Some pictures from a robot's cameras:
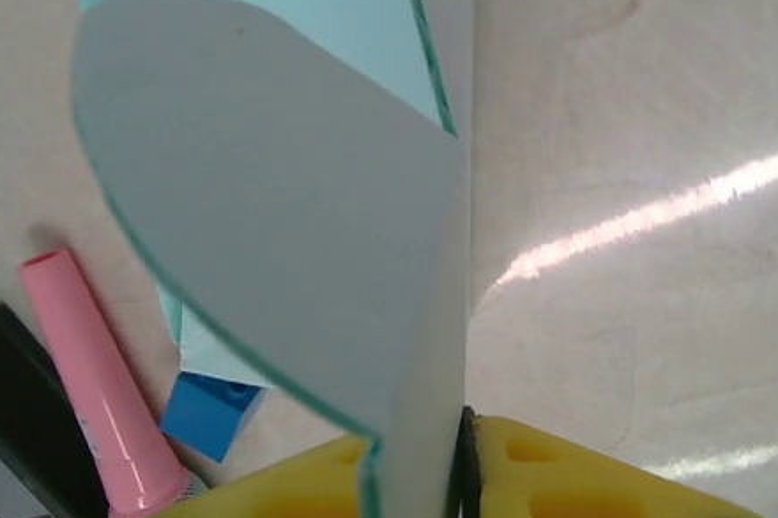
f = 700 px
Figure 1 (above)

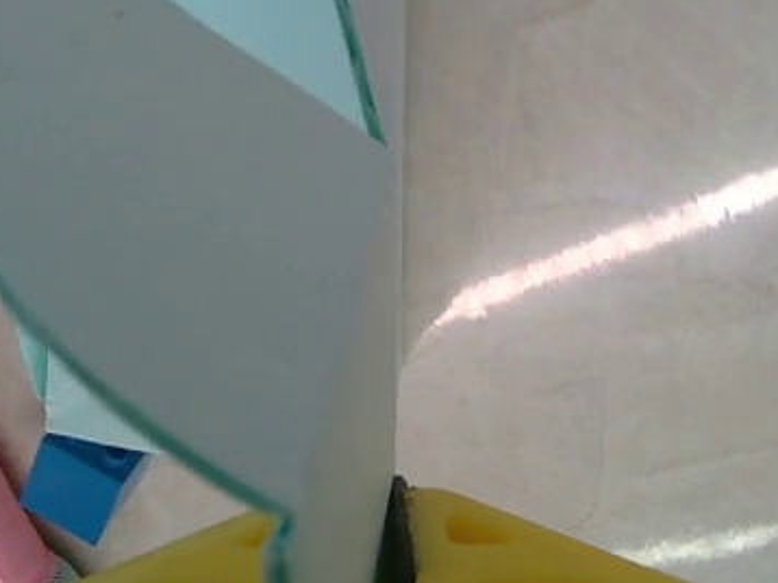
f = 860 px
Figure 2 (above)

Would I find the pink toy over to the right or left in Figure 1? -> left
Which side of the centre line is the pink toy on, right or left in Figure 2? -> left
